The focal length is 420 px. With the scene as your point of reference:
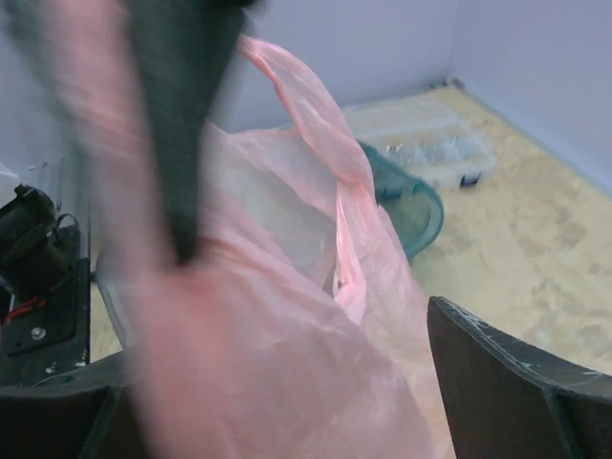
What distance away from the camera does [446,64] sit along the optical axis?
2.880ft

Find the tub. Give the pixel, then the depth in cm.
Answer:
(416, 205), 49.9 cm

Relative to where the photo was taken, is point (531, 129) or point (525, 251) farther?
point (531, 129)

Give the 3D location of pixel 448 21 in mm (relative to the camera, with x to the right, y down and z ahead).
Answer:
(285, -417, 813)

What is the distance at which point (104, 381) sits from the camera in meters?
0.07

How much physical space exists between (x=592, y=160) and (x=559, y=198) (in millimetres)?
104

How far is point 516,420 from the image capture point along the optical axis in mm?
73

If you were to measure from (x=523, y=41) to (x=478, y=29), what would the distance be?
0.12 meters

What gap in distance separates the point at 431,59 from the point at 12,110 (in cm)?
76.2

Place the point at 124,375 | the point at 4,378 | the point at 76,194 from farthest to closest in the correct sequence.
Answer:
the point at 76,194 → the point at 4,378 → the point at 124,375

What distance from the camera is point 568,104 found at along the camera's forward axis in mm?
620

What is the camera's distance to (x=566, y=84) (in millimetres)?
616

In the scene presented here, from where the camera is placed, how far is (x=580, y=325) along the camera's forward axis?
0.43m

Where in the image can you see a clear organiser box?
(423, 143)

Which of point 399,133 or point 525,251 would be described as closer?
point 525,251

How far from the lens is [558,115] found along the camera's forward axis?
2.112 ft

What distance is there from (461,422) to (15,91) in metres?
0.78

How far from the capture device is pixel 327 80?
81.4 cm

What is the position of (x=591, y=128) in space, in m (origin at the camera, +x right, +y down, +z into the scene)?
(0.432, -0.153, 0.594)
